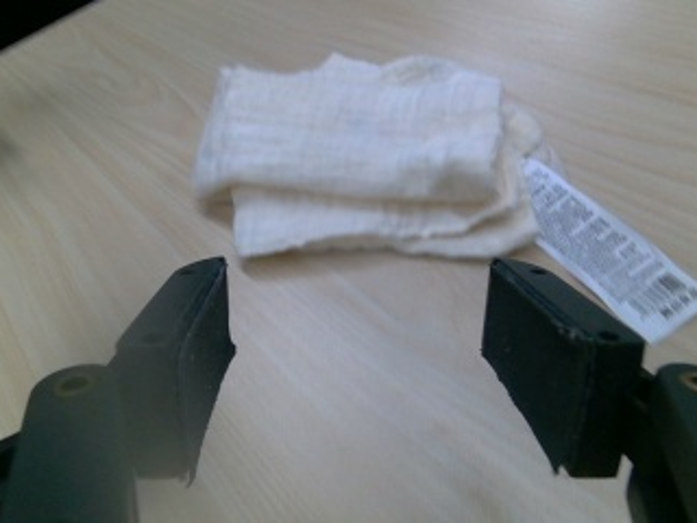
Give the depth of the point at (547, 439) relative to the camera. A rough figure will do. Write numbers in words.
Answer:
three inches
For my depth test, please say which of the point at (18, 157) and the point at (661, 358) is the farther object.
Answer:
the point at (18, 157)
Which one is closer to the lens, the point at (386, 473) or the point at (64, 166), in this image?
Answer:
the point at (386, 473)
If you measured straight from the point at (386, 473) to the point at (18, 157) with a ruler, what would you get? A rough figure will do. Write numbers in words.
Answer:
twelve inches
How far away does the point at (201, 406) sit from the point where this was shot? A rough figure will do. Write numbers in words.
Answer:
three inches
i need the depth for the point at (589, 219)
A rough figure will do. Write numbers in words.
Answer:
eight inches
